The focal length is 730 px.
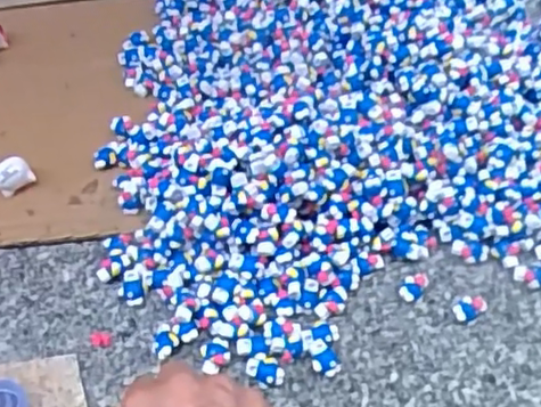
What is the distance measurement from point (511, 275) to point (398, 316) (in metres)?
0.081

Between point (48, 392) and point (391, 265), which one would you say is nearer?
point (48, 392)

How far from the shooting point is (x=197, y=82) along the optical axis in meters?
0.562

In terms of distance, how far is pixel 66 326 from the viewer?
45.7 cm

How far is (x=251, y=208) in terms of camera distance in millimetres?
467

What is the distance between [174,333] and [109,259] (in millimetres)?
73

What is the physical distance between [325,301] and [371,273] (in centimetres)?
3.9

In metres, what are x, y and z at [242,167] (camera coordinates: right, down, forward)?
(-0.019, -0.024, 0.489)

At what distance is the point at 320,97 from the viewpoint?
523 mm

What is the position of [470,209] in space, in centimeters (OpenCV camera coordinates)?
(13.0, 0.4, 48.0)

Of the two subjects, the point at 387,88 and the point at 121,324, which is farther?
the point at 387,88

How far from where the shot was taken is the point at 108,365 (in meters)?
0.441

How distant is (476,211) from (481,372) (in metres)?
0.104

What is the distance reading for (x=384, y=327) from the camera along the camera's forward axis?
0.456m

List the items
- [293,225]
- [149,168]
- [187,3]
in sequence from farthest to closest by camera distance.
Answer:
[187,3], [149,168], [293,225]

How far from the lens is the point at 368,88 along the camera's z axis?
52.2 centimetres

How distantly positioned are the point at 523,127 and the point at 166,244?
10.06 inches

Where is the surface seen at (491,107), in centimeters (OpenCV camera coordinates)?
(15.2, -6.6, 51.1)

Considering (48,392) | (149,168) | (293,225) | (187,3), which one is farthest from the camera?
(187,3)

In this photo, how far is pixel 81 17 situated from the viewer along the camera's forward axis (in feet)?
2.078

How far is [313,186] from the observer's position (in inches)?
18.49

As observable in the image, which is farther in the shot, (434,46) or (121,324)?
(434,46)

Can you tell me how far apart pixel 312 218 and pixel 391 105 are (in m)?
0.109
